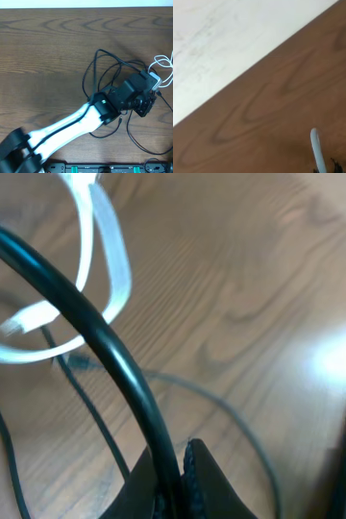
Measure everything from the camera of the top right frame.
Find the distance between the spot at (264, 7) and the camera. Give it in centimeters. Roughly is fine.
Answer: ~52 cm
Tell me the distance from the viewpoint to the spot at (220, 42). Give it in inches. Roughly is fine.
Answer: ~22 in
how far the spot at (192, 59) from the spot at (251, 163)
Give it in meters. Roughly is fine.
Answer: ~0.23 m
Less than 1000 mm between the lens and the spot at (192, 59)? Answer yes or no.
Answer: yes
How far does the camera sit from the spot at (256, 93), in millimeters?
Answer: ~591 mm
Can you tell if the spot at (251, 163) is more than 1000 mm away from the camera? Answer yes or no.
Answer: no
